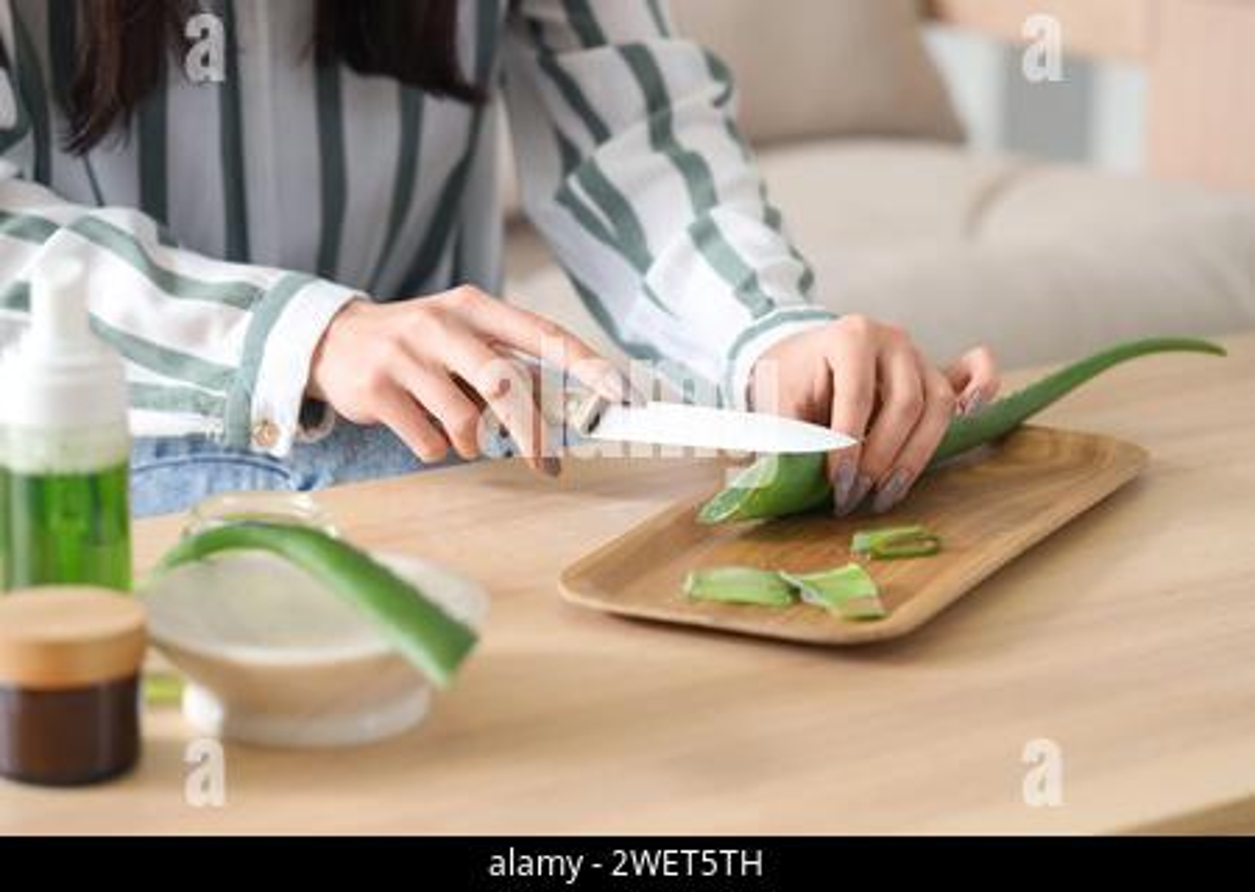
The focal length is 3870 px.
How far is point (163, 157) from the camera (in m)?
2.548
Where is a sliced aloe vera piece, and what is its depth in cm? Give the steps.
Position in the image: (740, 586)
Edges: (684, 581), (793, 592)
Apparent size = √((793 - 684)² + (592 - 581)²) = 110 px
True size ≈ 5.8 cm
Depth = focal length · true size / apparent size = 3870 · 5.8 / 110 = 204.1 cm
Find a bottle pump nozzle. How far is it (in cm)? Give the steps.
Position in the image: (59, 308)
Edges: (54, 260), (65, 349)
Apparent size = √((65 - 54)² + (349 - 260)²) = 90 px
True size ≈ 4.4 cm
Depth = focal length · true size / apparent size = 3870 · 4.4 / 90 = 189.2 cm
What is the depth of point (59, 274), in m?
1.914
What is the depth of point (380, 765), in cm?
188.0
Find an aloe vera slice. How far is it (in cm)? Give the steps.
Position in the image: (966, 433)
Edges: (698, 517), (1217, 344)
Apparent size = √((1217 - 698)² + (517 - 344)²) = 547 px
True size ≈ 31.1 cm
Depth = focal length · true size / apparent size = 3870 · 31.1 / 547 = 220.0 cm
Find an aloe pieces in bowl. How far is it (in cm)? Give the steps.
Position in the image: (350, 586)
Edges: (196, 533), (472, 648)
Apparent size = √((472 - 196)² + (648 - 533)²) = 299 px
True size ≈ 14.4 cm
Depth = focal length · true size / apparent size = 3870 · 14.4 / 299 = 186.4 cm
